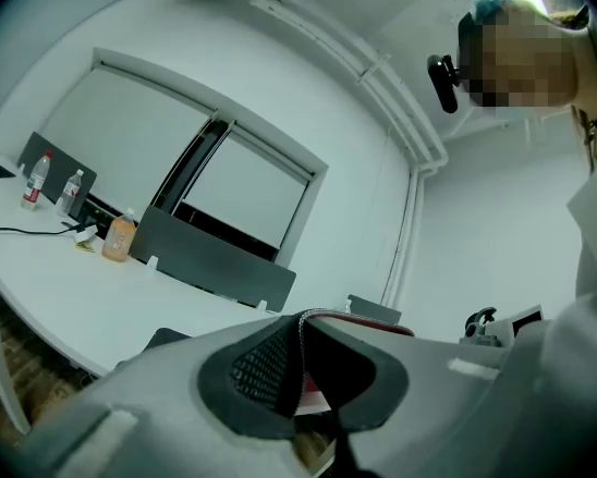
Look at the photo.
Give me the range from the camera to point (433, 241). (in centimetres) Reply in plain English. Answer: The depth is 147.5cm.
Distance from camera: which is greater, point (199, 97) or point (425, 246)? Reply in plain English. Answer: I think point (425, 246).
Distance from camera to point (428, 297): does it exceed 240cm? Answer: No
Which one is farther, camera-wise: point (218, 305) or point (227, 127)? Reply in plain English. Answer: Point (227, 127).
